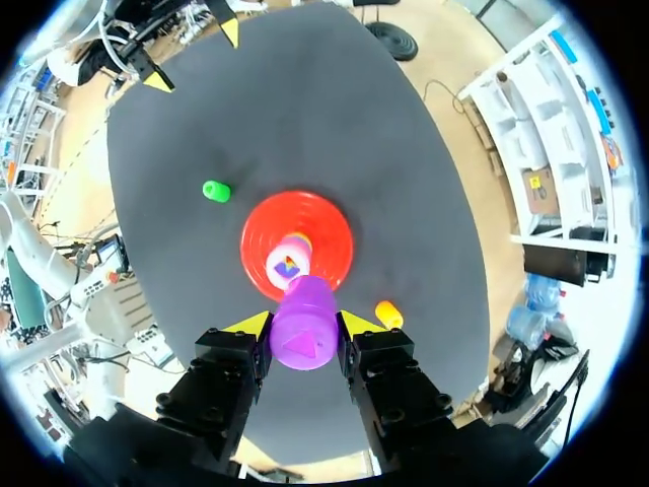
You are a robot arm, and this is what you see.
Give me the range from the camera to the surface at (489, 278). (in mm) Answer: 1056 mm
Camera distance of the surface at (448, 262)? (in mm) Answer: 334 mm
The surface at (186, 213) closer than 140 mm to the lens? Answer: no
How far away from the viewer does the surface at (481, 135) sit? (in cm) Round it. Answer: 95 cm
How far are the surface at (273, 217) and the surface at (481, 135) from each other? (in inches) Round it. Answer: 58 in
